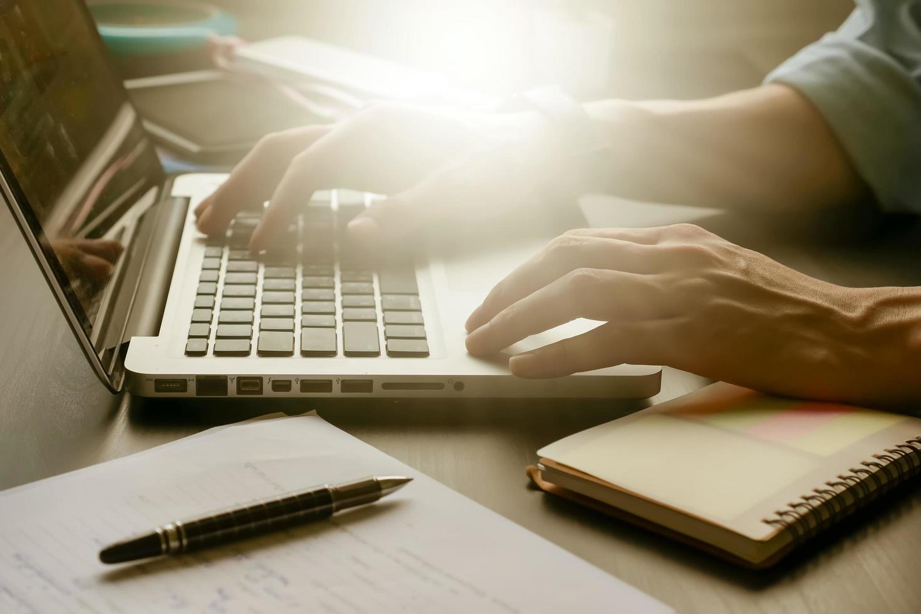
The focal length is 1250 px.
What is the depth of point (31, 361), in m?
0.58
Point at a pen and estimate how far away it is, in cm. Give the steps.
Location: (252, 520)
Opposite edges: (99, 559), (411, 478)
Size in the image = √((411 - 99)² + (559 - 478)²) = 322 px
Actual size ≈ 11.9 cm
Depth = focal length × actual size / size in the image = 1250 × 11.9 / 322 = 46.2 cm
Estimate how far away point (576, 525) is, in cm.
48.3
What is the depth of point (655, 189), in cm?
77.4
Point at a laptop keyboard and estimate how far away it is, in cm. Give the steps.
Location: (305, 294)
Opposite edges: (198, 288), (421, 303)
Size in the image = √((421 - 198)² + (303 - 288)²) = 224 px
Actual size ≈ 10.4 cm
Depth = focal length × actual size / size in the image = 1250 × 10.4 / 224 = 58.0 cm
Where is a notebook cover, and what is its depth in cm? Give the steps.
Location: (648, 524)
Opposite edges: (525, 470), (770, 566)
Size in the image = √((770 - 525)² + (566 - 470)²) = 263 px
Actual size ≈ 10.1 cm
Depth = focal length × actual size / size in the image = 1250 × 10.1 / 263 = 48.0 cm
